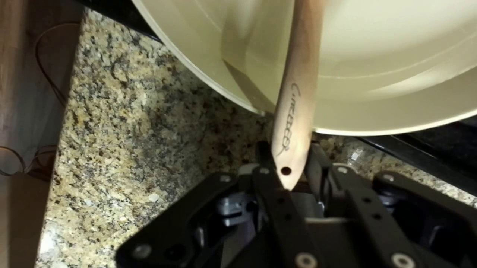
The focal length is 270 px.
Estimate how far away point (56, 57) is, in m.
1.179
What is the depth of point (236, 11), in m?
0.180
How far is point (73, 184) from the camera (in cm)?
36.1
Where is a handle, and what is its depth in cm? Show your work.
Position in the image: (297, 95)
Endpoints: (279, 91), (315, 96)
Apparent size = √((315 - 279)² + (96 - 91)²) = 36 px
Actual size ≈ 1.9 cm
Distance from the camera = focal length · actual size / apparent size = 270 · 1.9 / 36 = 14.2 cm
